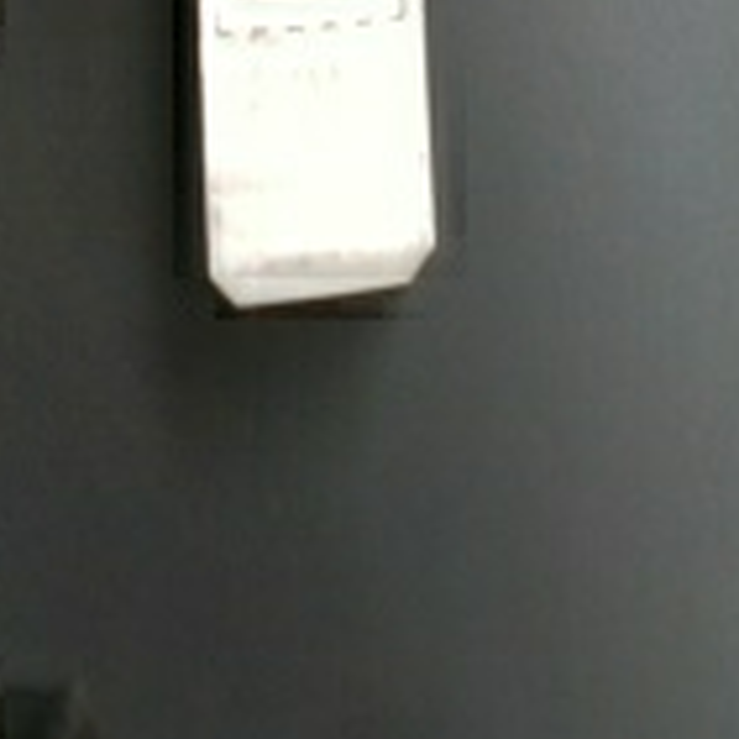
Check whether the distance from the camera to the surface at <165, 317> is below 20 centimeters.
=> yes
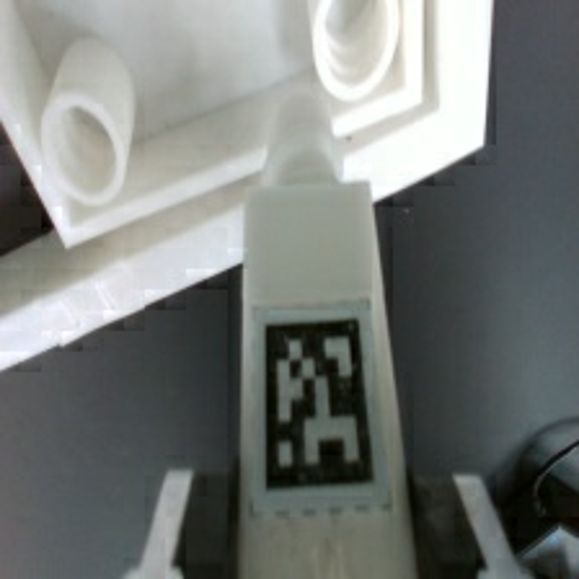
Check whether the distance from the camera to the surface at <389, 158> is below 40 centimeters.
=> yes
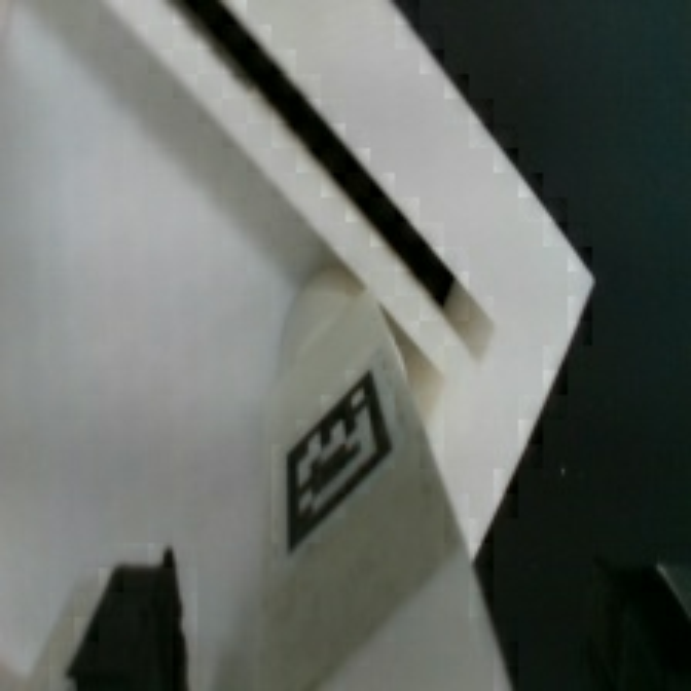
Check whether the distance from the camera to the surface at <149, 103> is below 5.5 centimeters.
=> no
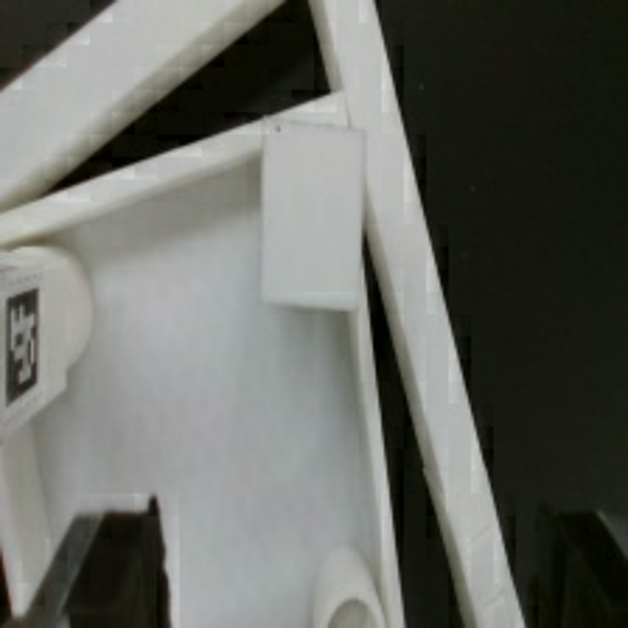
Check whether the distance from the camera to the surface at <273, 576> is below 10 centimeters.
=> no
